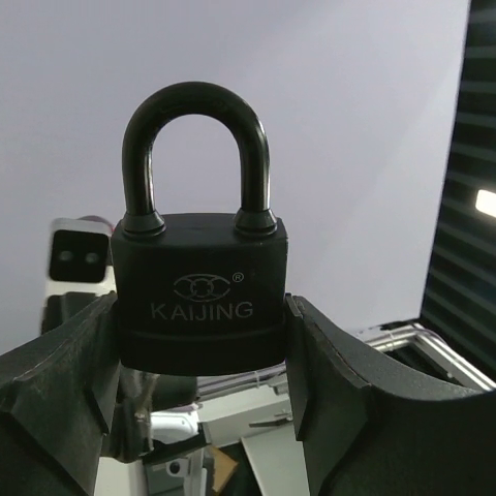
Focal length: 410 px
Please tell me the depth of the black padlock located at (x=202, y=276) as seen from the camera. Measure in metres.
0.118 metres

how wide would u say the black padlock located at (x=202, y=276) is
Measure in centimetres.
5.2 centimetres

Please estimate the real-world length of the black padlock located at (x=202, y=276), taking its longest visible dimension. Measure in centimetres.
8.7 centimetres

